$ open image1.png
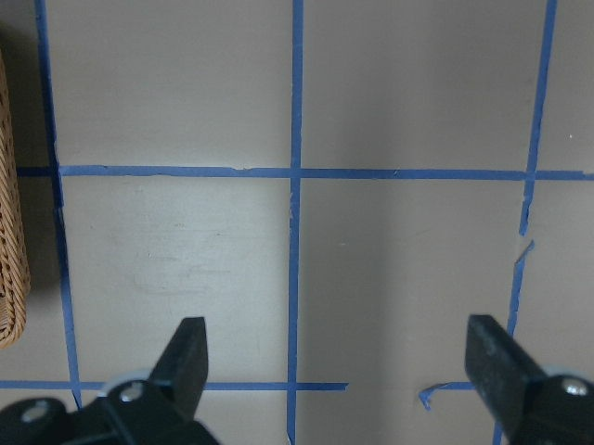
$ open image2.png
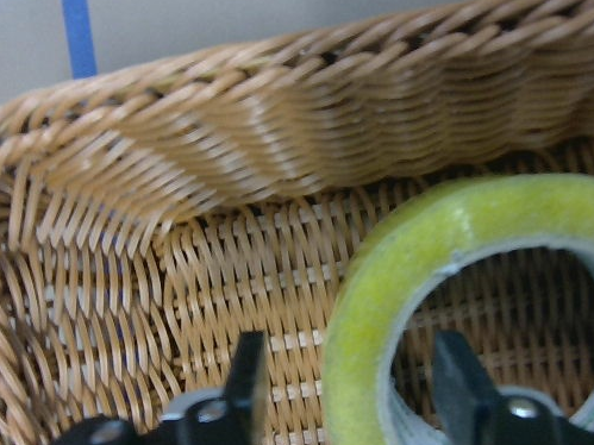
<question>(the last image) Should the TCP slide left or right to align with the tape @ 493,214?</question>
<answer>From what I can see, right.</answer>
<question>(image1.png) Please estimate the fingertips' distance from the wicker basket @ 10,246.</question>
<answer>The gap is 347 mm.</answer>
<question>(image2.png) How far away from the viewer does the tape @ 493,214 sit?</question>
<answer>About 142 mm.</answer>
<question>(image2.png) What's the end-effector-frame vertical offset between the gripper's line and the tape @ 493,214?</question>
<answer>About 45 mm up.</answer>
